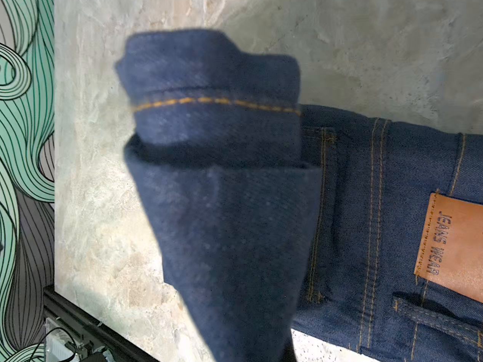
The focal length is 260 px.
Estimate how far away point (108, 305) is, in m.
0.451
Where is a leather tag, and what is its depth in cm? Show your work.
Location: (471, 250)
Edges: (451, 289), (482, 205)
Span in the image = √((482 - 451)² + (289 - 205)²) = 90 px
Physical span ≈ 5.8 cm
Distance from the camera = focal length × physical span / span in the image = 260 × 5.8 / 90 = 16.8 cm
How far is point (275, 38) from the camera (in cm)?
28.1
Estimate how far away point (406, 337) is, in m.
0.078
